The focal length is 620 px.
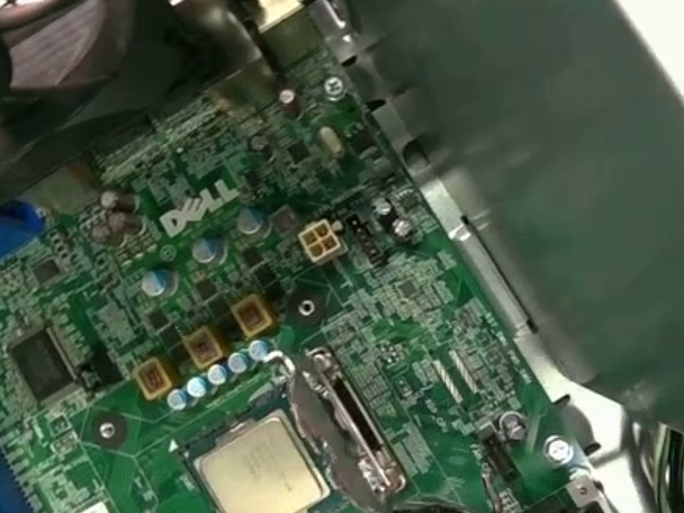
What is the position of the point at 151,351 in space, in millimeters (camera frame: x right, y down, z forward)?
(-60, 30, 199)

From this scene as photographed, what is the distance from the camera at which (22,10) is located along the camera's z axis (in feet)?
0.39

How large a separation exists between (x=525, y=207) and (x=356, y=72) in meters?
0.10

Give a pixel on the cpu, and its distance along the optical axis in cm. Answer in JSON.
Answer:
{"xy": [260, 476], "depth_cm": 18.6}

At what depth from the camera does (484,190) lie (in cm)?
14.8

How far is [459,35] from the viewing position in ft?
0.32

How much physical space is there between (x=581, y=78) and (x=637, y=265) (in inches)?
1.13

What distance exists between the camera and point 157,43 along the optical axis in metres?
0.14

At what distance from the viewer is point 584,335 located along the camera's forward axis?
135 millimetres

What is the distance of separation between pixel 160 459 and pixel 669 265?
0.17m

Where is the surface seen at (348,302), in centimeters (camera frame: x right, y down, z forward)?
(0.2, 1.4, 19.3)

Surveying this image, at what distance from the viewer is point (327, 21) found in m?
0.21

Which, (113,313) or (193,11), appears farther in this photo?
(113,313)

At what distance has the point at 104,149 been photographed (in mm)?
206

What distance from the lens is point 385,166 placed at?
195 mm

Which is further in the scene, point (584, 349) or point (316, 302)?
point (316, 302)

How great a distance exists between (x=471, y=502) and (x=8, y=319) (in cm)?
15.9

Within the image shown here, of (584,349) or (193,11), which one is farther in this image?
(193,11)
